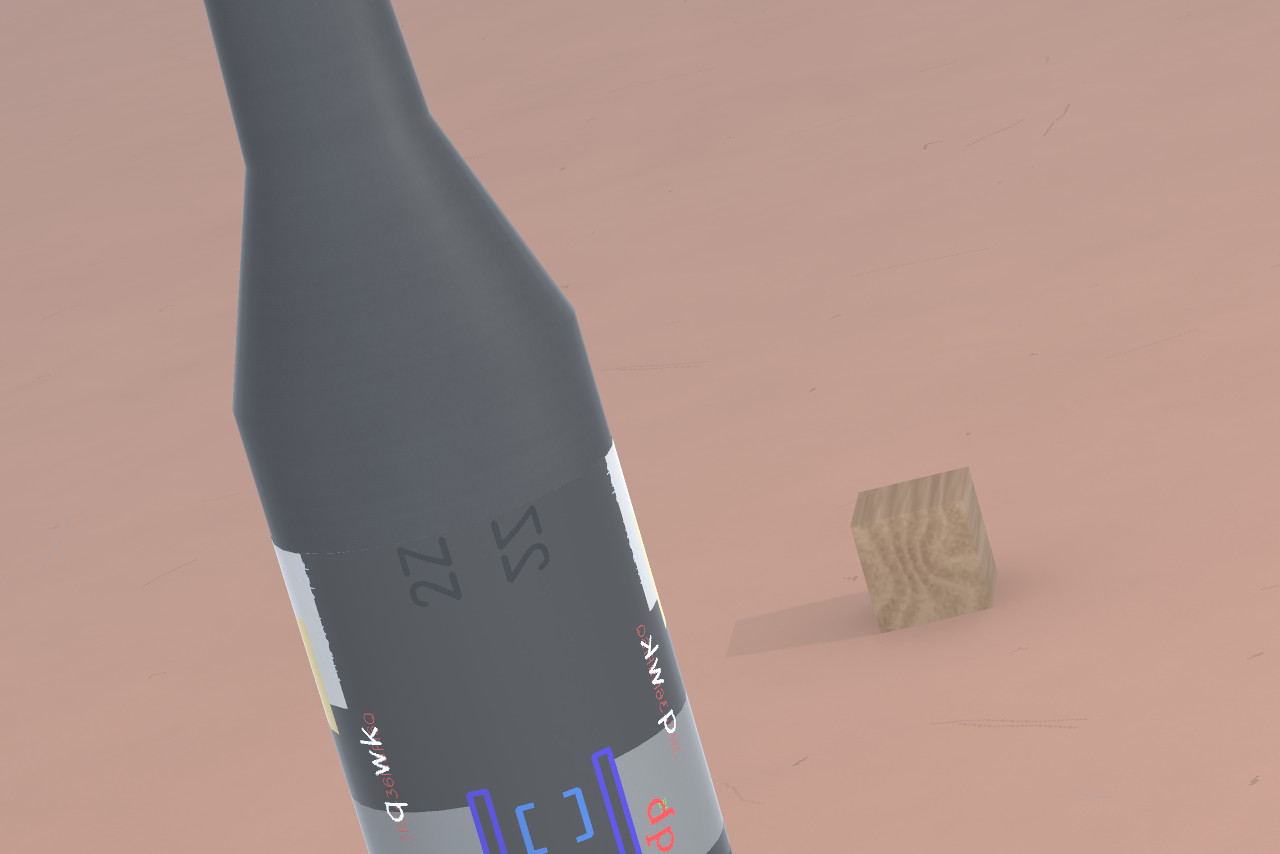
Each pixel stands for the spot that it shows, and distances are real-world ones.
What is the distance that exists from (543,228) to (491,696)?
77.9 cm

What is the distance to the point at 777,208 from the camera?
1552 mm

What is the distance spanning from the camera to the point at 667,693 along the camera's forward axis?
866 millimetres

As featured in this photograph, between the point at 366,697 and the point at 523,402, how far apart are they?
0.188ft

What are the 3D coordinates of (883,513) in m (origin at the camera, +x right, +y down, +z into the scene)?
(0.053, 0.019, 1.110)

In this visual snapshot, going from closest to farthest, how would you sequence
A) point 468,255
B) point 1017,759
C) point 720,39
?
point 468,255
point 1017,759
point 720,39

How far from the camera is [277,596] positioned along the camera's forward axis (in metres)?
1.282

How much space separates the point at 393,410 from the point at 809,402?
1.617 feet

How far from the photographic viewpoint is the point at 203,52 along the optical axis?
2150mm

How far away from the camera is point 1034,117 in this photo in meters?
1.575

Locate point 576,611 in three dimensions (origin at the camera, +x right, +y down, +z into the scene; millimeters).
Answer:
(-11, 31, 849)

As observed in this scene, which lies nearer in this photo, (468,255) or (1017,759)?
(468,255)

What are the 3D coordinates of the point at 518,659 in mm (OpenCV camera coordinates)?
(-20, 38, 846)

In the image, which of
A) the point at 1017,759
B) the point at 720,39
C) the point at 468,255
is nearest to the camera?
the point at 468,255

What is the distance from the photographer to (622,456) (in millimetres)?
1320

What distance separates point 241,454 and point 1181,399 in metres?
0.322

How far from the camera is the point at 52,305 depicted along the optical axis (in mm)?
1719

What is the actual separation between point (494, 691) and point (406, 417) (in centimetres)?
4.9

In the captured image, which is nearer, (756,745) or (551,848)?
(551,848)

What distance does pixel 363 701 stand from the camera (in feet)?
2.806

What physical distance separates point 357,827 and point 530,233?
552mm

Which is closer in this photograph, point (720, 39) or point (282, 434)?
point (282, 434)

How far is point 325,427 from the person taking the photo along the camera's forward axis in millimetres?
838
